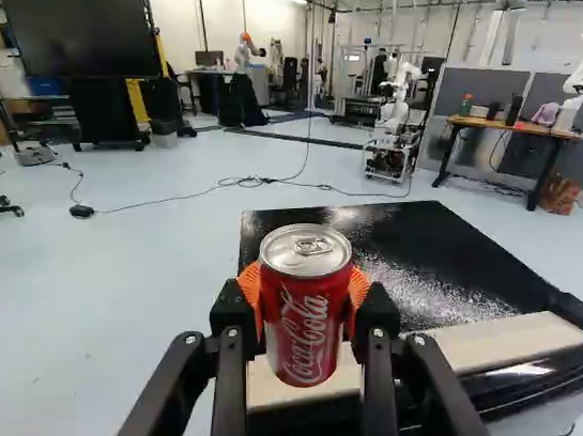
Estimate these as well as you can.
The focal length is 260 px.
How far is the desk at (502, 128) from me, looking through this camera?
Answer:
approx. 7.4 feet
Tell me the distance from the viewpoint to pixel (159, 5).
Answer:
approx. 17.8 feet
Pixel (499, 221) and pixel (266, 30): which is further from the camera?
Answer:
pixel (266, 30)
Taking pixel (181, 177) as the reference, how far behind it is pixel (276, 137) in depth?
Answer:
approx. 6.1 feet
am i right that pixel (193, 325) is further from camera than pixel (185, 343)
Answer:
yes
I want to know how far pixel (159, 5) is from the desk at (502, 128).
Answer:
approx. 21.5 feet
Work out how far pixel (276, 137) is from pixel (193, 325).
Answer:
approx. 13.5 feet
